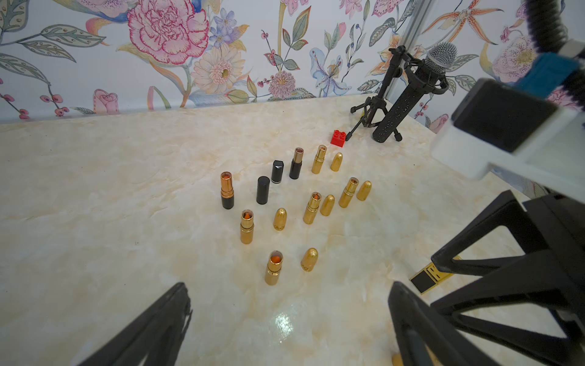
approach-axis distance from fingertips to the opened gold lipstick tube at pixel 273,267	109mm.
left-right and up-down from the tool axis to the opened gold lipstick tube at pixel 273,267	Left: 19mm / down: 110mm.
